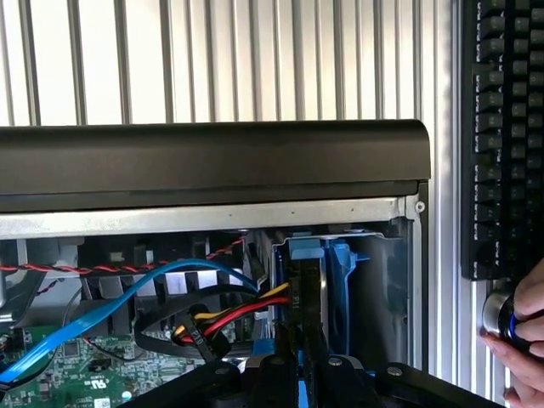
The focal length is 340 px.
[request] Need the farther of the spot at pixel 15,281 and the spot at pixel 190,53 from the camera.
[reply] the spot at pixel 190,53
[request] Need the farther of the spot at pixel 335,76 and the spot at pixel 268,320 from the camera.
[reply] the spot at pixel 335,76
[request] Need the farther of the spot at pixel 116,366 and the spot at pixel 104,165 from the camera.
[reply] the spot at pixel 116,366
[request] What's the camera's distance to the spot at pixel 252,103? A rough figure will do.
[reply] approx. 32 cm
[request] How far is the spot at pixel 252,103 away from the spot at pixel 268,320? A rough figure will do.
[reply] approx. 20 cm
